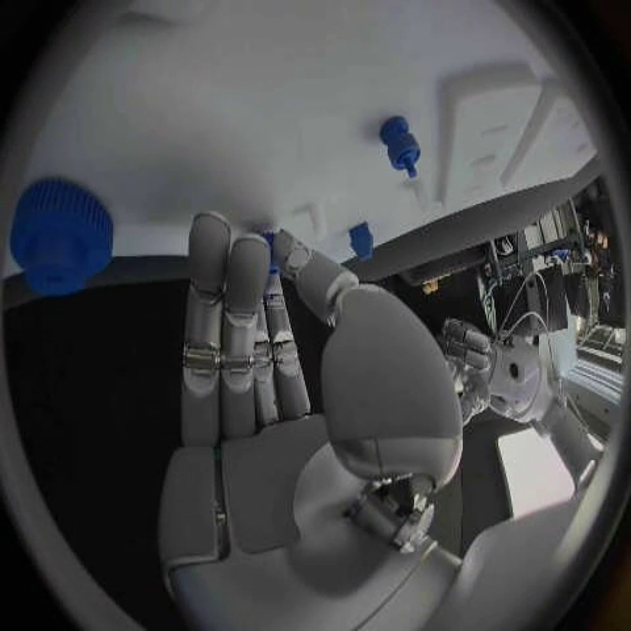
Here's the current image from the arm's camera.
1. Looking at this photo, what's the depth of the point at <289, 176>? A rough figure will do.
about 78 mm
2. Looking at this photo, what's the depth of the point at <283, 157>? A rough figure will do.
about 66 mm
3. Looking at this photo, what's the depth of the point at <309, 186>? A rough figure will do.
about 89 mm
4. Looking at this photo, what's the depth of the blue peg at <398, 143>? A rough figure will do.
about 54 mm
5. Looking at this photo, what's the depth of the point at <381, 230>? A rough figure will do.
about 174 mm
6. Looking at this photo, what's the depth of the point at <210, 189>? A rough figure will do.
about 69 mm
7. How far is the blue peg at <398, 143> to the point at <296, 158>? A rough figure will do.
about 45 mm
